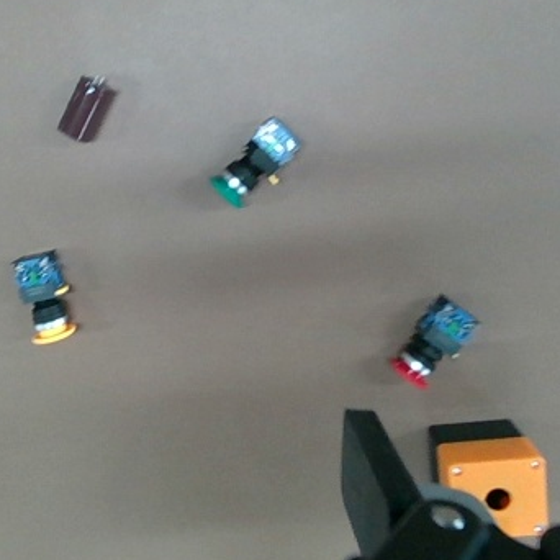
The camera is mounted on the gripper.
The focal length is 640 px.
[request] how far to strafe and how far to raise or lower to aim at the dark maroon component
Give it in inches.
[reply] 3.1 inches left, 3.7 inches up
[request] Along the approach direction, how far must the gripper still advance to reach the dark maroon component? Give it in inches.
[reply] 15.0 inches
